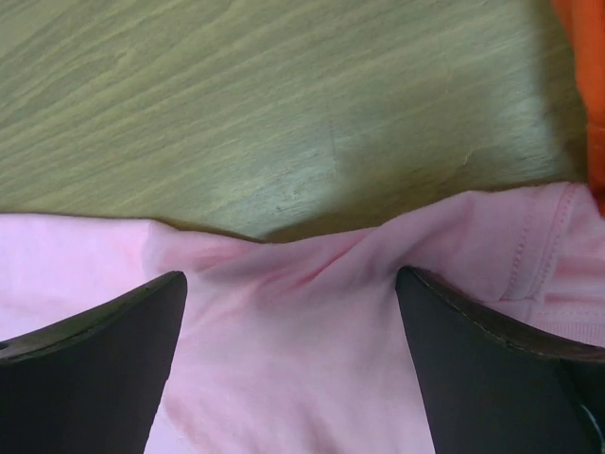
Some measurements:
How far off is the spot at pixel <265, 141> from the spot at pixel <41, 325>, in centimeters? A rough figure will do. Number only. 21
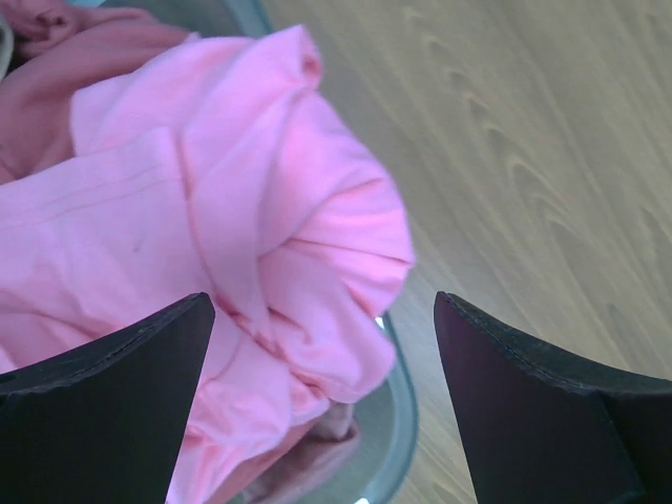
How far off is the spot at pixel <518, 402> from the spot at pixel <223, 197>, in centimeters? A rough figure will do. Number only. 13
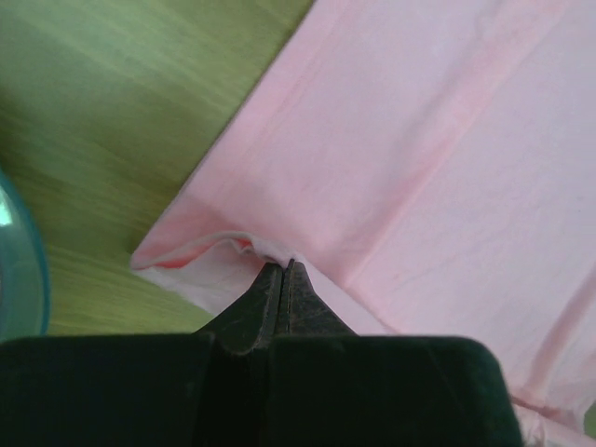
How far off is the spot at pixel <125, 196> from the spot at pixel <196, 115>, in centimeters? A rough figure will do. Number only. 6
